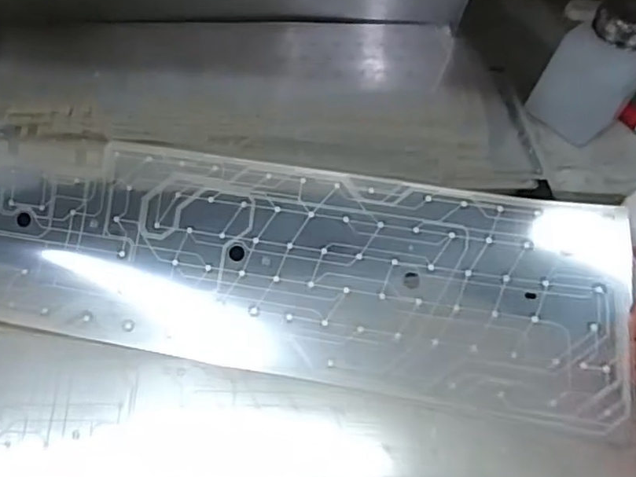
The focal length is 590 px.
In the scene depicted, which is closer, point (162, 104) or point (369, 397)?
point (369, 397)

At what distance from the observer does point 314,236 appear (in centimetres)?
33.1

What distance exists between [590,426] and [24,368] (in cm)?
27.9

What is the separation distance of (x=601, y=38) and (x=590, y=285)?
0.661 feet

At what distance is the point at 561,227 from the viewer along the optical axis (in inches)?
13.27

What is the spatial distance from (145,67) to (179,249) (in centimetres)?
19.9

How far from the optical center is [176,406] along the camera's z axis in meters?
0.298

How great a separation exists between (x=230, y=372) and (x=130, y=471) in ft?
0.215

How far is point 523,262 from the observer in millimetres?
334

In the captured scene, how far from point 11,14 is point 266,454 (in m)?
0.403

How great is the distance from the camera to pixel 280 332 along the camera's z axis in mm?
319

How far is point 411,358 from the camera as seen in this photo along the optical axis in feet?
1.056

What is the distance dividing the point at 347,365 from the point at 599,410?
0.387 feet

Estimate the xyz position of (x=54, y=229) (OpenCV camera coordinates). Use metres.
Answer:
(-0.152, -0.005, 0.325)

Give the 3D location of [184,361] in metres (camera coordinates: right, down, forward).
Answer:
(-0.070, 0.064, 0.309)

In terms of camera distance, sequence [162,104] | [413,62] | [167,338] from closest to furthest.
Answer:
1. [167,338]
2. [162,104]
3. [413,62]

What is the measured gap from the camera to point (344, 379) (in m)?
0.315

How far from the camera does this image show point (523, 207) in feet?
1.112

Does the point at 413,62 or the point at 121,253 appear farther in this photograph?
the point at 413,62

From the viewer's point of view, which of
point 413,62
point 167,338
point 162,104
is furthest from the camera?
point 413,62

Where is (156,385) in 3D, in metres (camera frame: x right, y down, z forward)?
(-0.083, 0.074, 0.302)

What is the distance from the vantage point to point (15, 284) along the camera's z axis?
0.315 m
